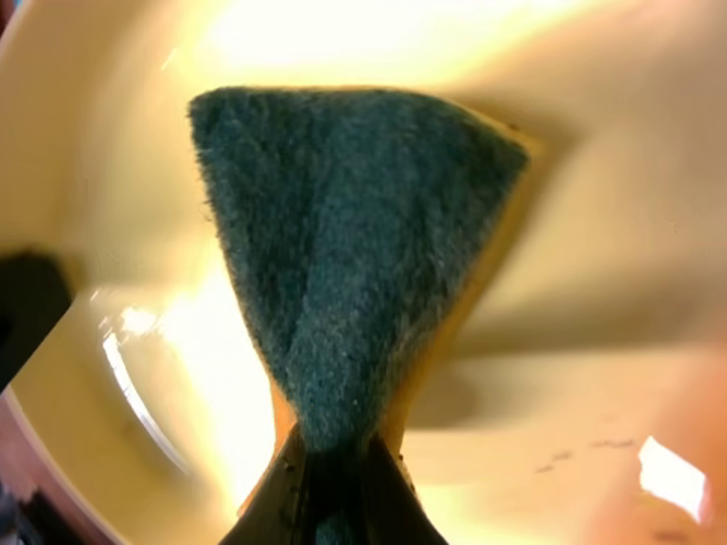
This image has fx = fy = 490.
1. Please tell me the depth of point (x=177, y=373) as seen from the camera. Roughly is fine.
12 centimeters.
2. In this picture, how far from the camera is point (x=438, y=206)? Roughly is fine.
8 centimeters.
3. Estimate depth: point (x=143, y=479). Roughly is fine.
12 centimeters.
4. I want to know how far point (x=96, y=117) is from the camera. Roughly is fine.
9 centimeters.
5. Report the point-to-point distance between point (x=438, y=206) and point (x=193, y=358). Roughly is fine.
7 centimeters.
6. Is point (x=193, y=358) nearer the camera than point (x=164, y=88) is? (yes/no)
No.
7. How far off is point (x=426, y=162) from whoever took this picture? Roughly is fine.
8 centimeters.
